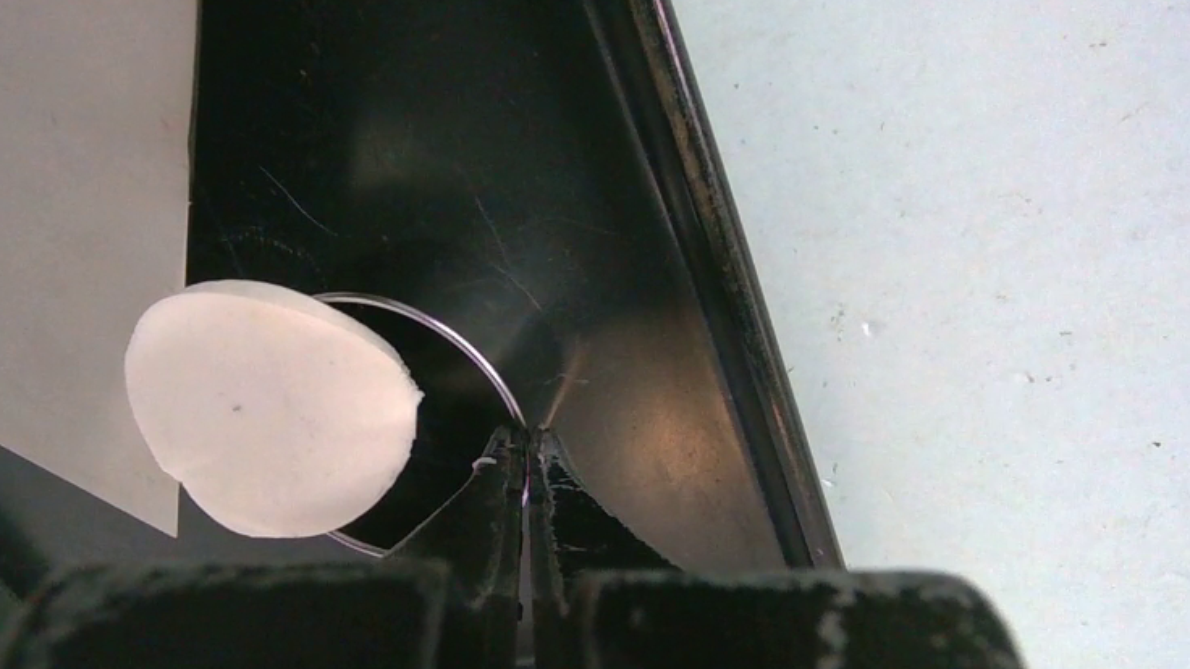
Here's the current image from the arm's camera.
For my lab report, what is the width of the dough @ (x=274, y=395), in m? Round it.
Around 0.06 metres.
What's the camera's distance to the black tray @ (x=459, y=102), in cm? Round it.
Around 15 centimetres.
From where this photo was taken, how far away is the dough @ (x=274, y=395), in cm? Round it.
Around 14 centimetres.
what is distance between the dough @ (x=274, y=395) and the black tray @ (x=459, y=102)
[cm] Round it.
Around 7 centimetres.
